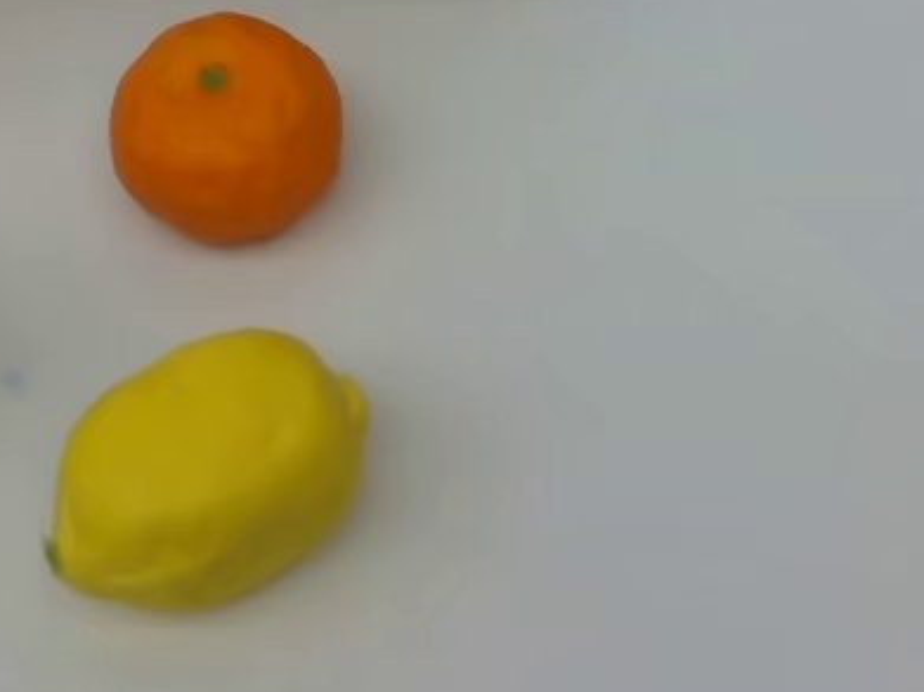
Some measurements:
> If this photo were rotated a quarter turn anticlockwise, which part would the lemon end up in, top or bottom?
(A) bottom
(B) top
A
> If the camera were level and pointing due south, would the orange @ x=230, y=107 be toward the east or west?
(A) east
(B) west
A
